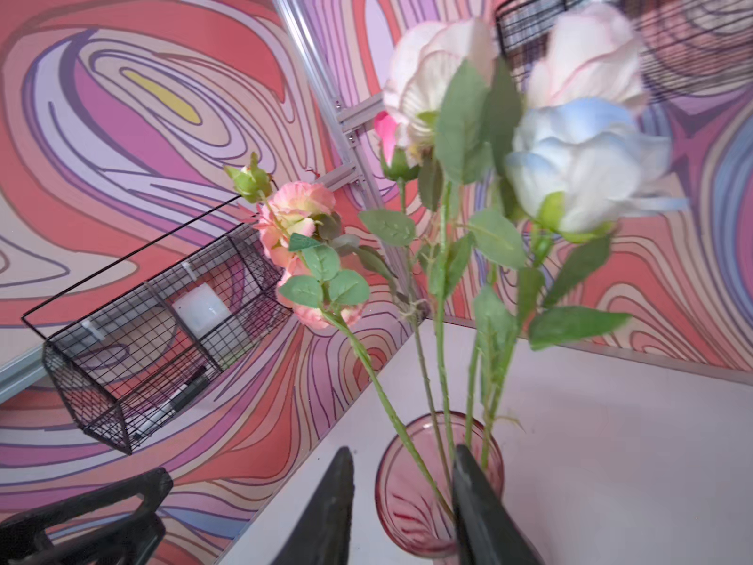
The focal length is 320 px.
Q: You're trying to reach the green stem at pixel <331, 316>. Move left or right?
A: left
Q: You're trying to reach the tall cream-white rose at pixel <435, 45>. Move left or right?
A: right
Q: You're trying to reach the pink vase. Move left or right?
A: right
Q: How far past the fingertips, in the pointing direction, is the pink vase? A rough figure will do.
A: 5 cm
